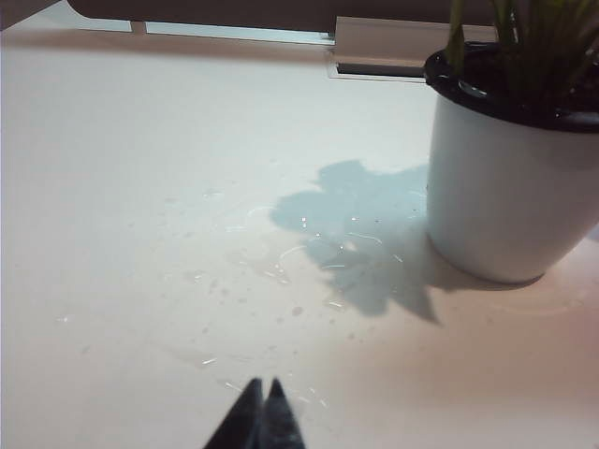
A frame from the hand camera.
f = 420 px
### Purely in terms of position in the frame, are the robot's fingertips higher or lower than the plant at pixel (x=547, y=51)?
The robot's fingertips are lower in the frame.

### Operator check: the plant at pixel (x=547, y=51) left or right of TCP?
Looks like right.

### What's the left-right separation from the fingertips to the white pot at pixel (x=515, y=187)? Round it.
Roughly 12 cm right.

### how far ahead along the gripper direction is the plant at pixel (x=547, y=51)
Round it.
18 cm ahead.

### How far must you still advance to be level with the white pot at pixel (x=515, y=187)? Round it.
Something like 15 cm.

